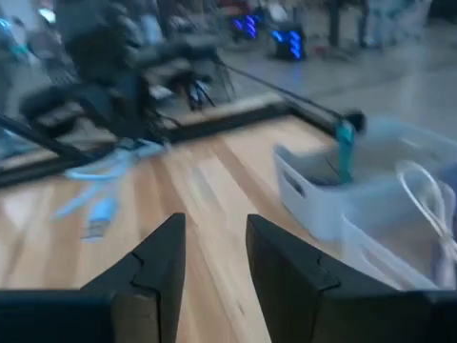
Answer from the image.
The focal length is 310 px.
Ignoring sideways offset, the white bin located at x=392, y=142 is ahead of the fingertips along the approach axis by 34.0 centimetres.
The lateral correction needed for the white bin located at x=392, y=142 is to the right.
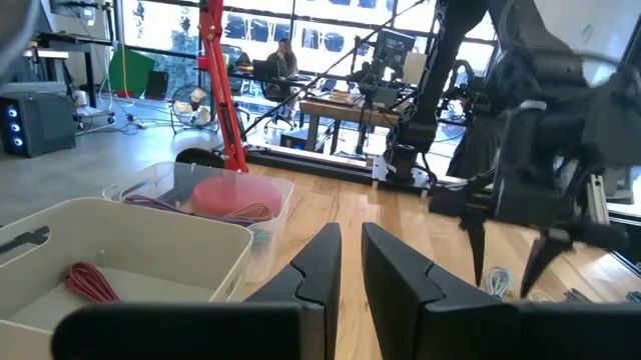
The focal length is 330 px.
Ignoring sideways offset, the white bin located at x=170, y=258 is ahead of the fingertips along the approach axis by 19.1 centimetres.
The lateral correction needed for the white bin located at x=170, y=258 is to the left.
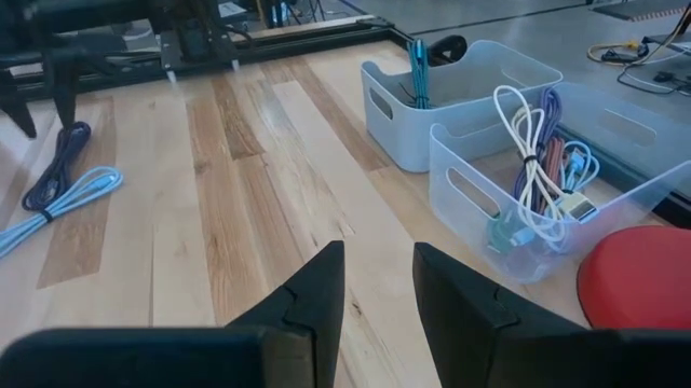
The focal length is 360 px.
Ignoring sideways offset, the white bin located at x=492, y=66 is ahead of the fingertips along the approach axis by 38.7 centimetres.
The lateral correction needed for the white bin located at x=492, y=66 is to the right.
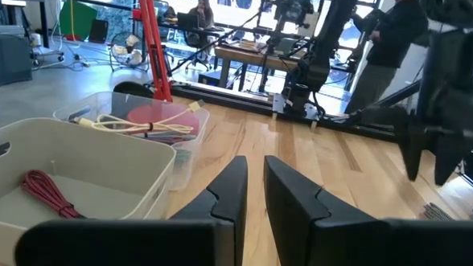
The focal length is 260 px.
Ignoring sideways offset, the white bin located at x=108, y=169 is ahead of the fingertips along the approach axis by 19.4 centimetres.
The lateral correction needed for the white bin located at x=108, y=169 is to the left.
